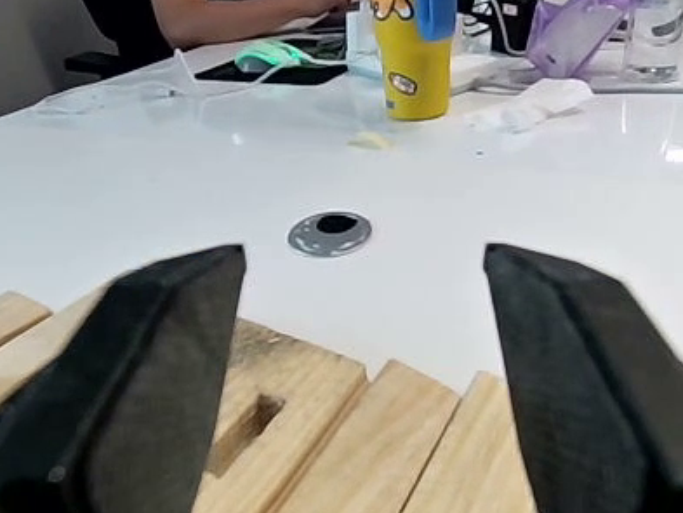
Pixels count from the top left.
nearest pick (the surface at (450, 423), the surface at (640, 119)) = The surface at (450, 423)
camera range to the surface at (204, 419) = 8.3 cm
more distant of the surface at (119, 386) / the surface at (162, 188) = The surface at (162, 188)
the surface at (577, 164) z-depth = 41.8 cm
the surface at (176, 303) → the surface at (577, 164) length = 41.2 cm
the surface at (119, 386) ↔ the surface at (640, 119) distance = 53.3 cm
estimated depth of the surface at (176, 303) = 7.3 cm
